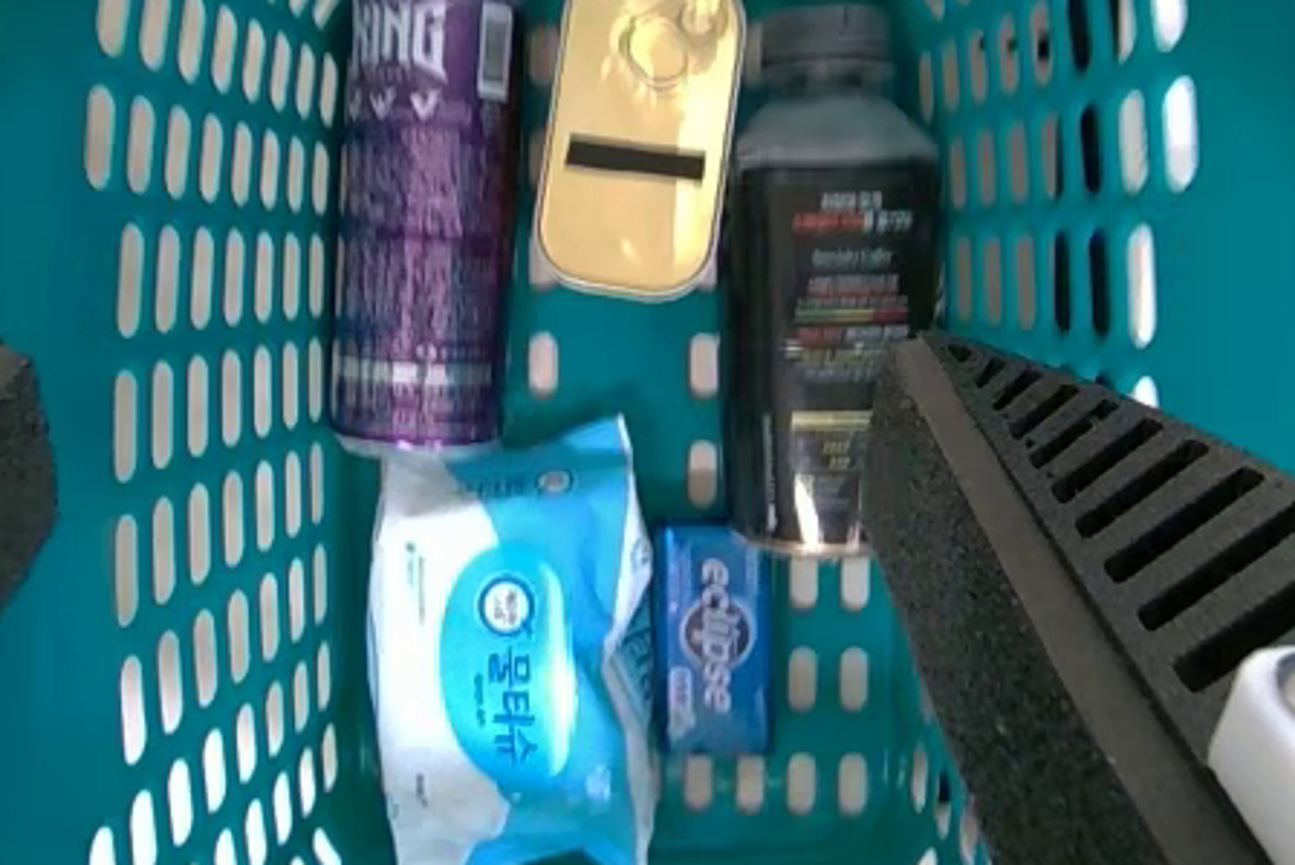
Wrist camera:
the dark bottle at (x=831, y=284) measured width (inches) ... 2.5
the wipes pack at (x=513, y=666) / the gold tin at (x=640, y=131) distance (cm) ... 17.1
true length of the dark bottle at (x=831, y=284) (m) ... 0.165
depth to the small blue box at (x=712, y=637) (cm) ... 37.3
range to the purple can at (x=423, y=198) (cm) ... 34.5
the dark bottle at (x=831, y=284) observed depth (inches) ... 12.9
